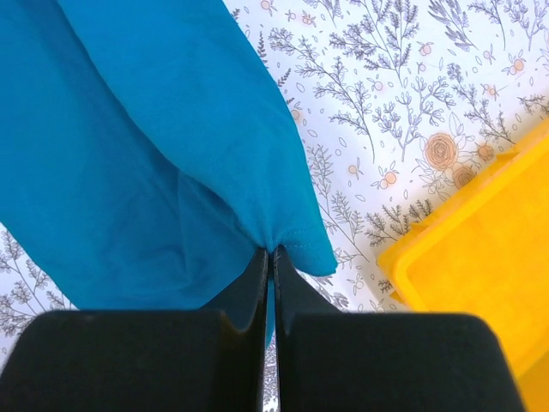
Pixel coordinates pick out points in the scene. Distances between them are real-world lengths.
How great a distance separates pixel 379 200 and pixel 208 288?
190 mm

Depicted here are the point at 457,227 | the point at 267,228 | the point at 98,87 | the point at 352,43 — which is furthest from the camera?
the point at 457,227

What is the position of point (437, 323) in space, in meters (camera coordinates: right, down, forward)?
(0.016, 0.011, 0.033)

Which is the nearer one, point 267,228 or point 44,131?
point 267,228

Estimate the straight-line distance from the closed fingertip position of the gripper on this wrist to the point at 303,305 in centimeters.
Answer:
6.7

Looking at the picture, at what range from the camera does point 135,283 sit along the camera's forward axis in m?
0.287

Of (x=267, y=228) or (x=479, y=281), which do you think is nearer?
(x=267, y=228)

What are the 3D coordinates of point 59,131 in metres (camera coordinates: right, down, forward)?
(-0.177, -0.064, 0.274)

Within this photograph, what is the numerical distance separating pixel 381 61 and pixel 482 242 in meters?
0.222

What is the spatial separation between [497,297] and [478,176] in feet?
0.449

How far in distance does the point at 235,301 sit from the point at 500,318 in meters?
0.400

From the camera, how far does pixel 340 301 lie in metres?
0.337

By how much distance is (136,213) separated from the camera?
28.8cm

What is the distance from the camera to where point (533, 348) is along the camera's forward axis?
380mm

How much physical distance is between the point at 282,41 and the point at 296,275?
27.9 centimetres

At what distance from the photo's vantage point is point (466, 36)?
0.358m

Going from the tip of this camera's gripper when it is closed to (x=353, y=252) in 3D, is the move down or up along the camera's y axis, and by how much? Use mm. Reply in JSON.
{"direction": "down", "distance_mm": 24}

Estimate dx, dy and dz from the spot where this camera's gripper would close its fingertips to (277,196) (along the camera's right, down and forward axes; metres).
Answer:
(0.003, -0.025, 0.002)

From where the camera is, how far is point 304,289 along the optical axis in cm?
9.4

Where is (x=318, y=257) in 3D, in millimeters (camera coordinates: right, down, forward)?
(21, 23, 164)

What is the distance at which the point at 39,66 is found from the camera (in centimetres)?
26.9

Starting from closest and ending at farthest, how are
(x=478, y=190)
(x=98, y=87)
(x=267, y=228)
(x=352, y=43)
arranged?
1. (x=267, y=228)
2. (x=98, y=87)
3. (x=478, y=190)
4. (x=352, y=43)

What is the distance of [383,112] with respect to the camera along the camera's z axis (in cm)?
34.1

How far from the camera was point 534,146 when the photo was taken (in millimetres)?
304

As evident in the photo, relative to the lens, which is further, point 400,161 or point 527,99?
point 527,99

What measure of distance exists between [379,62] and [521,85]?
0.567 ft

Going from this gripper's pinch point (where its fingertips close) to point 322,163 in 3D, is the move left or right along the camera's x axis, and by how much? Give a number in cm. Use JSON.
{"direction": "right", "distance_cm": 4.8}
